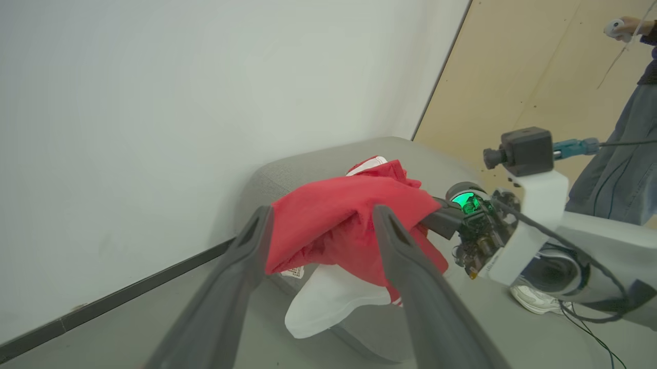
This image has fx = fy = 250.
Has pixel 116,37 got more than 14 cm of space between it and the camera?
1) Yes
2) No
1
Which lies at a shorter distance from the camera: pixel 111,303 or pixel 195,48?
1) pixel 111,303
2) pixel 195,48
2
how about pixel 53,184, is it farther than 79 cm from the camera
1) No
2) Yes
1
